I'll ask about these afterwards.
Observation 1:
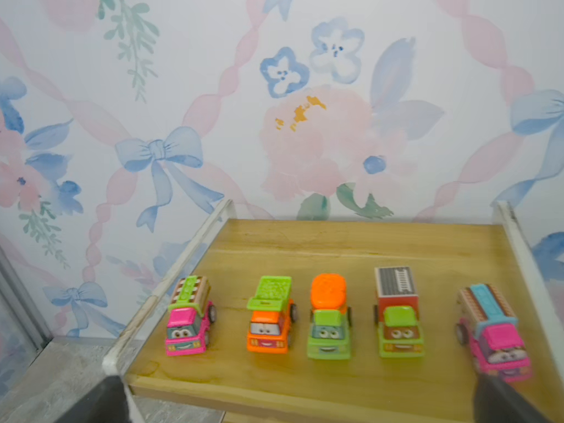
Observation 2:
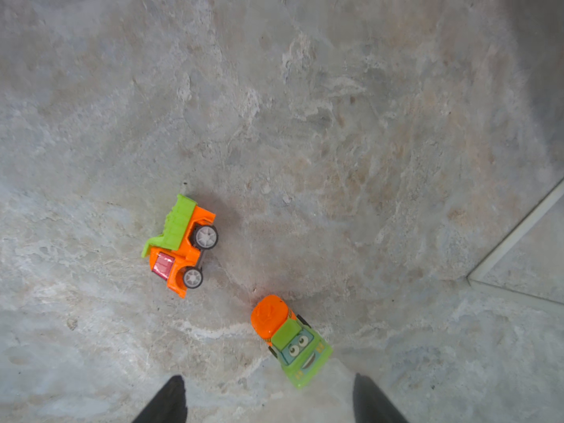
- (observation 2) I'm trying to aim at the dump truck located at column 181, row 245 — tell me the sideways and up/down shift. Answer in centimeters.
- Needs 4.6 cm left and 1.8 cm up to point at the dump truck located at column 181, row 245.
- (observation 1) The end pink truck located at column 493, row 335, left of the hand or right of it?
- Right, that's it.
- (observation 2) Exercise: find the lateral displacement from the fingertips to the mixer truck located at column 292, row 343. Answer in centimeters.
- It comes to 1.5 cm right.
